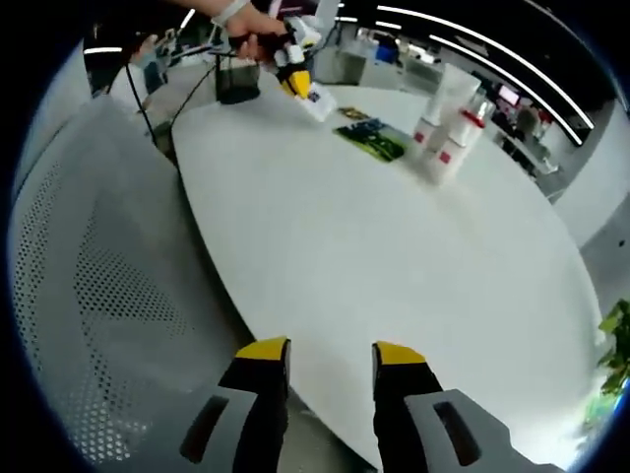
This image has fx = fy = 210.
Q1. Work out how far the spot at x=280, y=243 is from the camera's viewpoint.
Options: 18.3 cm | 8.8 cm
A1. 18.3 cm

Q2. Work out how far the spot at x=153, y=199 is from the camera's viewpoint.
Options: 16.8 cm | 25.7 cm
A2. 16.8 cm

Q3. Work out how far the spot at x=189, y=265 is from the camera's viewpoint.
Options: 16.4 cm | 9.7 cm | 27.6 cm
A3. 16.4 cm

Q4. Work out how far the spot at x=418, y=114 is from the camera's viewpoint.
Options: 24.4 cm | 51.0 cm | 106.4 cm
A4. 51.0 cm

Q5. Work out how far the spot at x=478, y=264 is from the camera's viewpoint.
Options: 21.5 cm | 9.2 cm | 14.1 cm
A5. 21.5 cm

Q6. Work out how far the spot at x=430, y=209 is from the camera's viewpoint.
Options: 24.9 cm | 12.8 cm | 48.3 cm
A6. 24.9 cm

